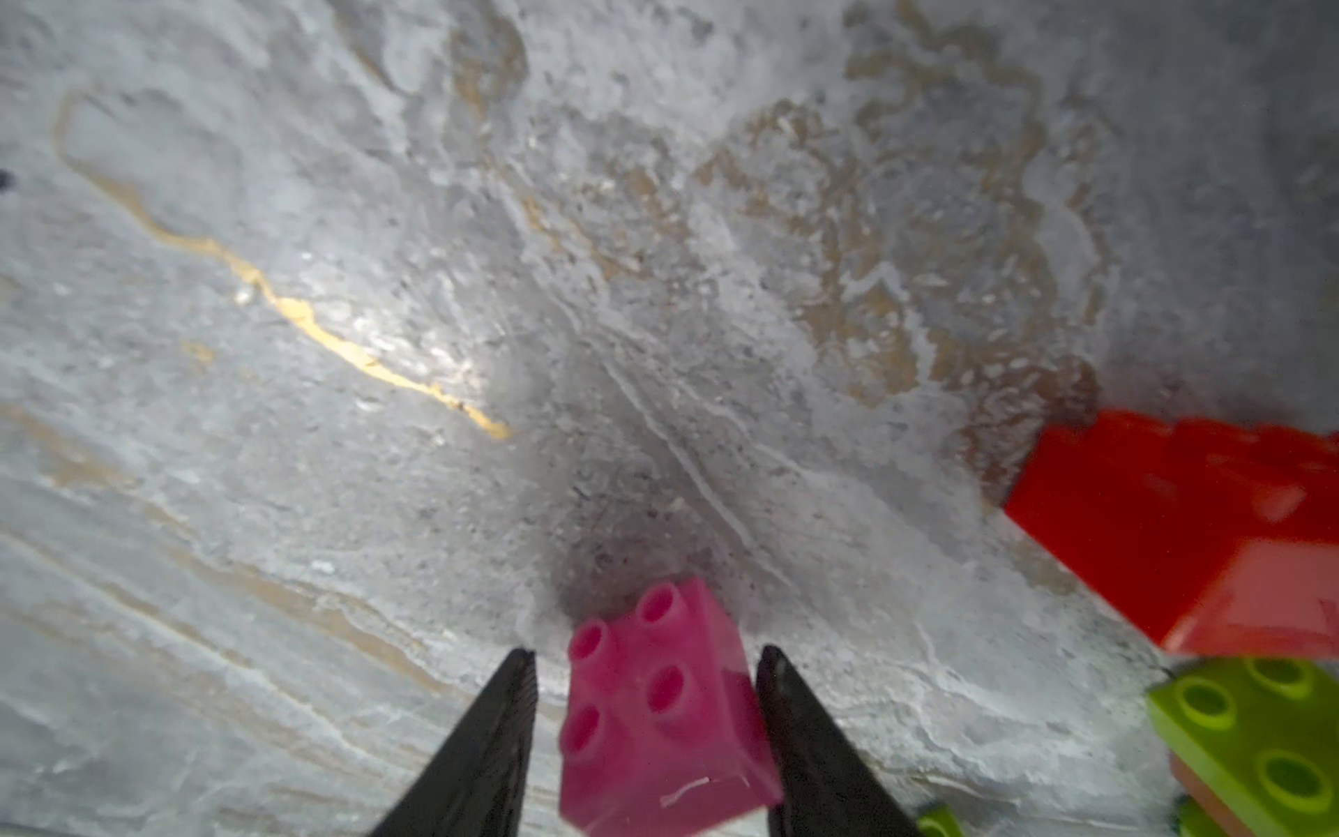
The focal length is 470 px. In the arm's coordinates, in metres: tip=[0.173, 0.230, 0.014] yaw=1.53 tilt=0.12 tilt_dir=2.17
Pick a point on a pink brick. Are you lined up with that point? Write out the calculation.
Pink brick: at (662, 739)
Going straight down, the gripper lands at: (652, 677)
Error right in the picture: about 0.001 m
Error up in the picture: about 0.009 m (measured in the arm's xy plane; from this camera angle, the point appears below the landing spot)
Picture right, in the arm's axes = (cos(yaw), sin(yaw)) = (cos(1.53), sin(1.53)) = (0.041, 0.999)
Picture up, in the arm's axes = (-sin(yaw), cos(yaw)) = (-0.999, 0.041)
Move = error right * picture right + error up * picture up = 0.001 * (0.041, 0.999) + 0.009 * (-0.999, 0.041) = (-0.009, 0.001) m
Goal = tip + move = (0.173, 0.230) + (-0.009, 0.001) = (0.164, 0.231) m
Distance to move = sqrt((-0.009)^2 + 0.001^2) = 0.009 m
Lined up (within 0.02 m)? 0.009 < 0.02, so yes
